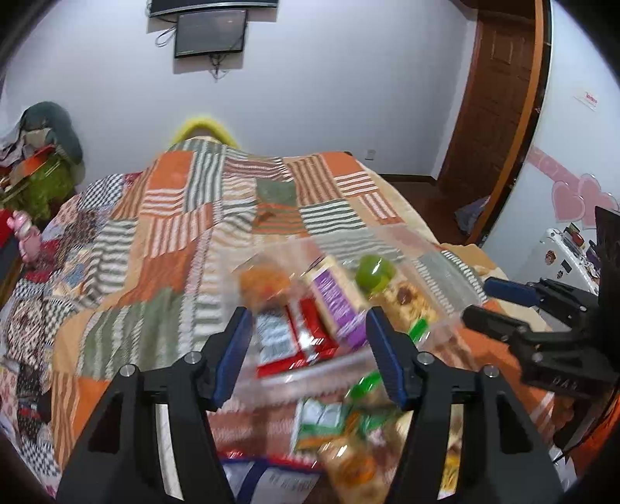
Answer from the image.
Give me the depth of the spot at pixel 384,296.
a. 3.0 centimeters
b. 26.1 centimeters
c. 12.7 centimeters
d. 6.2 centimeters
b
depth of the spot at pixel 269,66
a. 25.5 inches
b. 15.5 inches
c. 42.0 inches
c
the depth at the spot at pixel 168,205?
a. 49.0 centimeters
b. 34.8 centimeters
a
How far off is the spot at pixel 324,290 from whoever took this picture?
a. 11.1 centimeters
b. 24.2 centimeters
b
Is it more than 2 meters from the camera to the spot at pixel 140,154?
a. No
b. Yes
a
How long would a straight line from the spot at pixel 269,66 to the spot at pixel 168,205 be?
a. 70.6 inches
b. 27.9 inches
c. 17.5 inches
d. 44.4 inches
d
